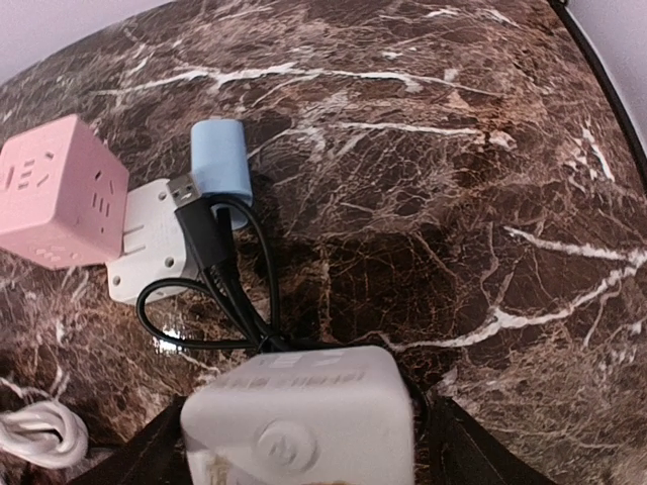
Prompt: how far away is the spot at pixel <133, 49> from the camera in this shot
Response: 0.260 meters

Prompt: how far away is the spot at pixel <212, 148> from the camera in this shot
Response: 0.164 meters

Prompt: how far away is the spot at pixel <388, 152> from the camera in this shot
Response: 0.184 meters

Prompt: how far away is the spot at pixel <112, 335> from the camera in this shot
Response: 0.177 meters

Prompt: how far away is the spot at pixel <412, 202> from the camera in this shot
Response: 0.173 meters

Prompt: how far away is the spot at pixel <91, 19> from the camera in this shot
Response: 0.298 meters

